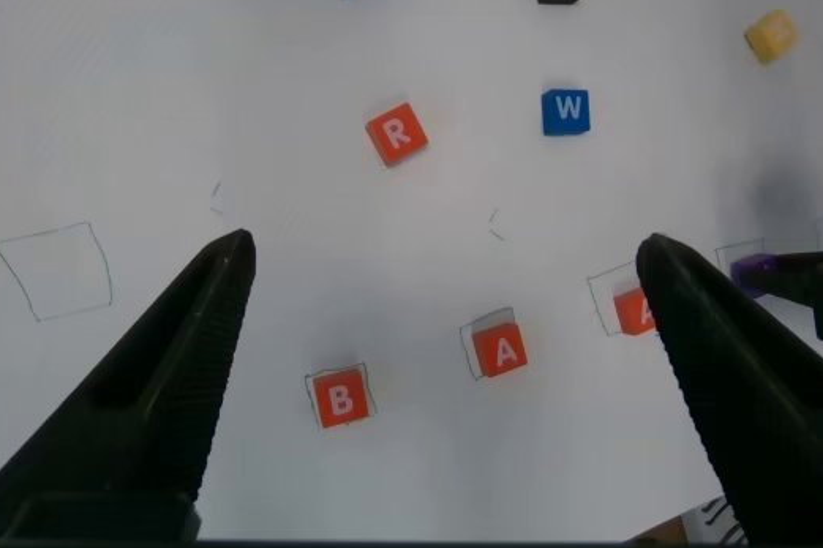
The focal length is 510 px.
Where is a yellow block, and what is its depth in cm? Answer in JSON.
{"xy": [771, 33], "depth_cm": 40.7}
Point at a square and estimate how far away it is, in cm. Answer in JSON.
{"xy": [56, 261], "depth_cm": 29.0}
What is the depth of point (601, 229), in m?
0.38
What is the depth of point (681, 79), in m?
0.40
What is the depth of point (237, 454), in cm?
31.6
